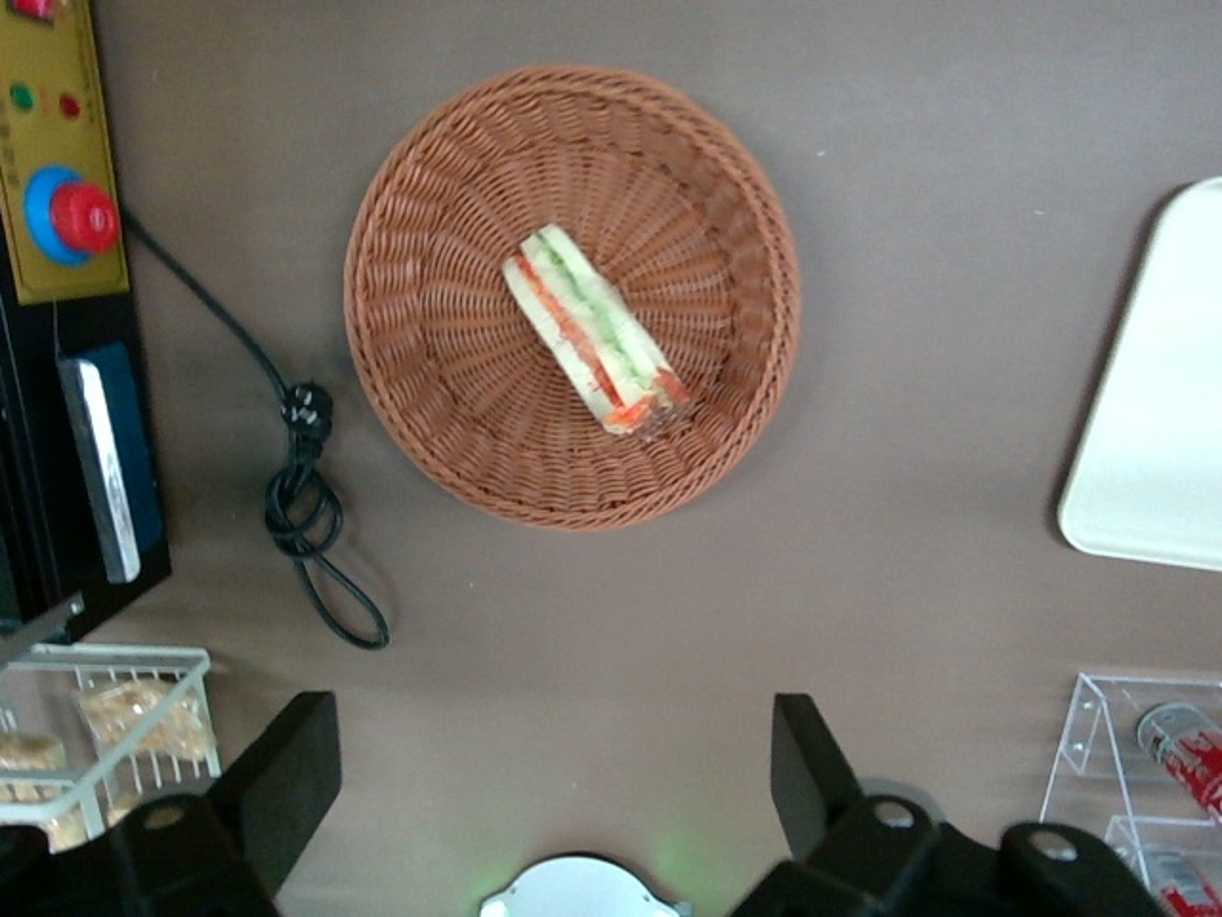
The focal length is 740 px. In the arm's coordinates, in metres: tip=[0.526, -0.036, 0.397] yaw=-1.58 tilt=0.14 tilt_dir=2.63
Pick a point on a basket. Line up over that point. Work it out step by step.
Basket: pixel (430, 409)
Where the gripper would land: (625, 422)
Error right in the picture: about -0.143 m
Error up in the picture: about -0.013 m
Picture right, in the arm's axes = (cos(yaw), sin(yaw)) = (cos(-1.58), sin(-1.58)) = (-0.009, -1.000)
Picture up, in the arm's axes = (-sin(yaw), cos(yaw)) = (1.000, -0.009)
Move = error right * picture right + error up * picture up = -0.143 * (-0.009, -1.000) + (-0.013) * (1.000, -0.009) = (-0.012, 0.143) m
Goal = tip + move = (0.526, -0.036) + (-0.012, 0.143) = (0.514, 0.107) m
Distance to move = sqrt((-0.012)^2 + 0.143^2) = 0.144 m
Already lined up (within 0.02 m)? 0.144 >= 0.02, so no
